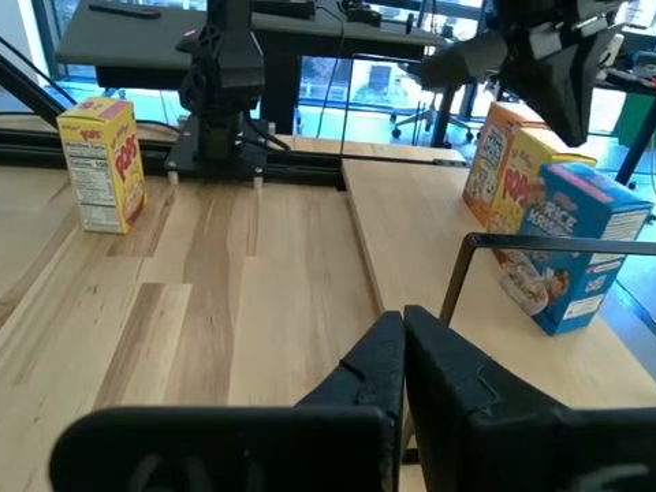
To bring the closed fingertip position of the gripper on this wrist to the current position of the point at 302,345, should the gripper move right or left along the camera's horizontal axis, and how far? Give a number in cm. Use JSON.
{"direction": "left", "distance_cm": 4.0}

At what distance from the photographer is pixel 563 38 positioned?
0.279 m

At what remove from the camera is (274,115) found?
1026mm

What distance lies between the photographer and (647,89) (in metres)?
2.199

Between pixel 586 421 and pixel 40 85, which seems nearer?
pixel 586 421

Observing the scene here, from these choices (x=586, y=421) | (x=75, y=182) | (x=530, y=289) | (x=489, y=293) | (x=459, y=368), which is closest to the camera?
(x=586, y=421)

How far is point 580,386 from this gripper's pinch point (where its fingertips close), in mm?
269

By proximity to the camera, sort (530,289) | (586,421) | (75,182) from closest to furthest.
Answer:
(586,421), (530,289), (75,182)

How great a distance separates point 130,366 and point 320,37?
803 mm

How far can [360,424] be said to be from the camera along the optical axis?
0.035 metres

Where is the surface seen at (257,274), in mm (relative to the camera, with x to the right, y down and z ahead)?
(-70, 28, 453)

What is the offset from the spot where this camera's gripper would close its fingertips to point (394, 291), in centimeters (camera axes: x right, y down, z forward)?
(3.8, 2.1, 26.9)

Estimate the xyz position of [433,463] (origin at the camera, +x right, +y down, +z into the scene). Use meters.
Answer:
(0.019, 0.039, 0.077)

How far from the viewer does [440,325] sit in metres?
0.091

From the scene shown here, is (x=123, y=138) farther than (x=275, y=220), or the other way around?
(x=275, y=220)

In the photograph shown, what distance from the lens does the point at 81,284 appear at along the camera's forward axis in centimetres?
41.2

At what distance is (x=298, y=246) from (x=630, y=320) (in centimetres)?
186.7

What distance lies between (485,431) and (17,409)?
349mm

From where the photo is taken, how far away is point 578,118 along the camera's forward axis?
30.7cm

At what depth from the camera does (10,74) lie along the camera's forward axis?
1.722 feet

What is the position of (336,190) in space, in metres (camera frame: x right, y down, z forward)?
(0.014, -0.078, 0.624)

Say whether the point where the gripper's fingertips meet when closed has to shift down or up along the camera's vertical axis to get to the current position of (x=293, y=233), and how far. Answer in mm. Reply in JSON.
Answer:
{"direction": "up", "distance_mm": 34}

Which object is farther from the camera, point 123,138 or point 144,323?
point 123,138

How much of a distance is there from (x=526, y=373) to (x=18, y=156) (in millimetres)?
625

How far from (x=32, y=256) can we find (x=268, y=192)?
0.271m

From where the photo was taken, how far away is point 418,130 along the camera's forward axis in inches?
130.00

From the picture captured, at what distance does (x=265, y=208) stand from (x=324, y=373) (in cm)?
26.6
